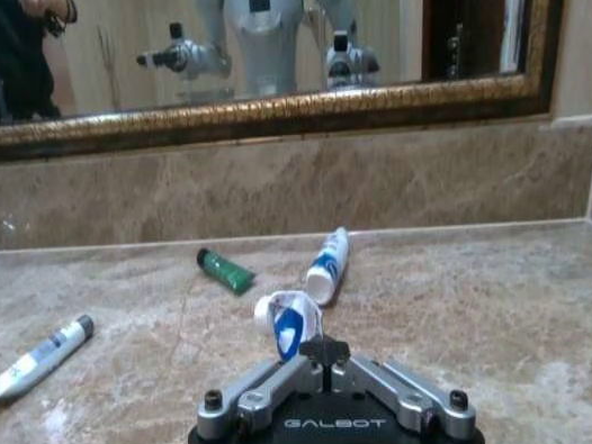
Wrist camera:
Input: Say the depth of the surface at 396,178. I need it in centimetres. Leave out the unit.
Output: 59.0
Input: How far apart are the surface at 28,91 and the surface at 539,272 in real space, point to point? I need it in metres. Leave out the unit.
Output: 1.793
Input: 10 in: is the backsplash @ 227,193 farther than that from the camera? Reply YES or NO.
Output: YES
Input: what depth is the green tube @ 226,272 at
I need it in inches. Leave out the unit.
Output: 20.7
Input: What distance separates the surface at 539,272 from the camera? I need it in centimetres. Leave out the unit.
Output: 48.5
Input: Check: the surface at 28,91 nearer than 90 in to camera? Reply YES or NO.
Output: YES
